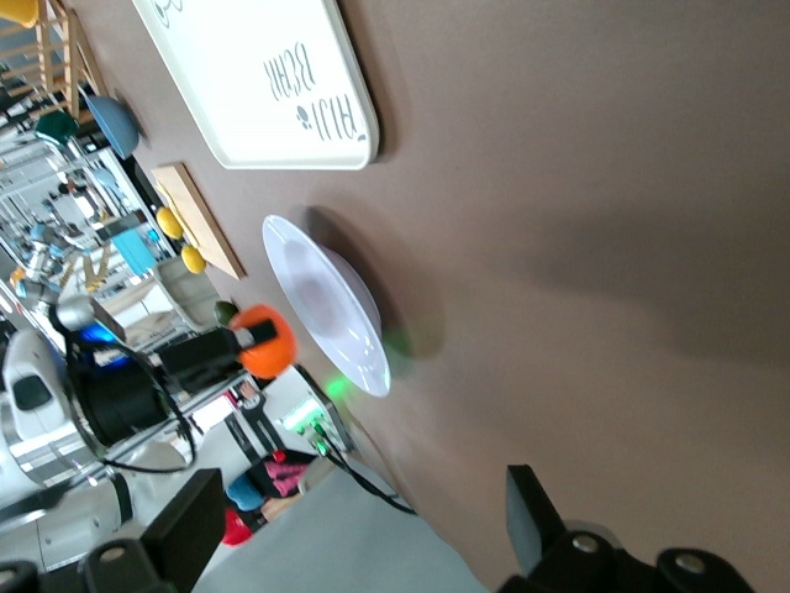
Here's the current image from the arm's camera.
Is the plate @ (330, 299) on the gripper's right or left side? left
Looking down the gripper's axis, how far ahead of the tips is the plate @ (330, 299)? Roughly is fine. 390 mm
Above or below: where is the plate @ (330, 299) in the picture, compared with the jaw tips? above
